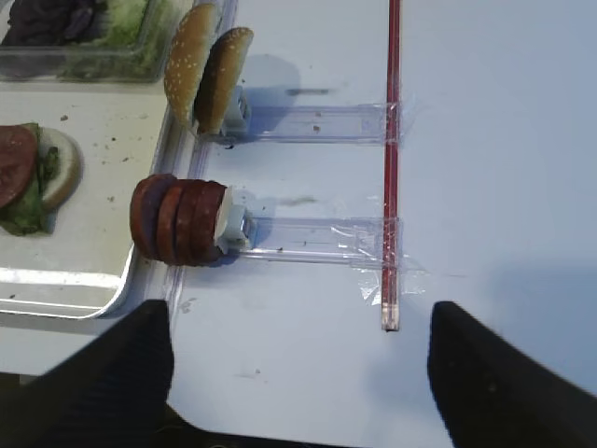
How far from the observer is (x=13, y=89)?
1.510 feet

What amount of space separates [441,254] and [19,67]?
1.416 ft

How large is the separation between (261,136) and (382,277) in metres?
0.162

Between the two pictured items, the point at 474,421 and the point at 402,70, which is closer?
the point at 474,421

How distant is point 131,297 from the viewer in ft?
1.167

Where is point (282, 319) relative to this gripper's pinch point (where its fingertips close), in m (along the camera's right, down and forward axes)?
(-0.014, 0.048, 0.215)

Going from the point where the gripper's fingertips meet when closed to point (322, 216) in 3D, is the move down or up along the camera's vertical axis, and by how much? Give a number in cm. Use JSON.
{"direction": "up", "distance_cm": 2.8}

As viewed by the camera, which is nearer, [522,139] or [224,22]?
[522,139]

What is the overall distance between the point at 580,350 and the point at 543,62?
24.0cm

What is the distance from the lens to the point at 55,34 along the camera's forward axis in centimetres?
43.8

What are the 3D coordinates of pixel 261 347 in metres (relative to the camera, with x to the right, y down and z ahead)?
(-0.028, 0.099, 0.328)

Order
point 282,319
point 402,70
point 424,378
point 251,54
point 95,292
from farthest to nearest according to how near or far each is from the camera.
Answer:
point 251,54 > point 402,70 > point 95,292 > point 282,319 > point 424,378

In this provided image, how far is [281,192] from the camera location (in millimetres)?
376

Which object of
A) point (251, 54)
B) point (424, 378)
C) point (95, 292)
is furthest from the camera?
point (251, 54)

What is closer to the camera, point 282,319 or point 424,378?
point 424,378

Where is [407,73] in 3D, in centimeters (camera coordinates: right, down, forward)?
(9.5, -12.2, 40.9)

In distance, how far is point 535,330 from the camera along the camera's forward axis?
30.9 centimetres

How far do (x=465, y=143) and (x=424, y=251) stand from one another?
3.94 inches

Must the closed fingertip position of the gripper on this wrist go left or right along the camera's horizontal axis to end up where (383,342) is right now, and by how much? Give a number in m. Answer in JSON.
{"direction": "right", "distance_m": 0.058}

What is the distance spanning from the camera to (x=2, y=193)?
0.367 meters

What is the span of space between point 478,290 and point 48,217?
0.350 metres

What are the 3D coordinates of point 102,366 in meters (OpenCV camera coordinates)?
(-0.037, 0.029, 0.085)

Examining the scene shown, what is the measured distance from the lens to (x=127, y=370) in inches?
3.65

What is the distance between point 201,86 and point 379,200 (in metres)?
0.160

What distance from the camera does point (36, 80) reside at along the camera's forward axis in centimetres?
46.1

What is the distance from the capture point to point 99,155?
0.411 m

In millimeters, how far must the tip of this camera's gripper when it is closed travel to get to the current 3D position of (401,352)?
217
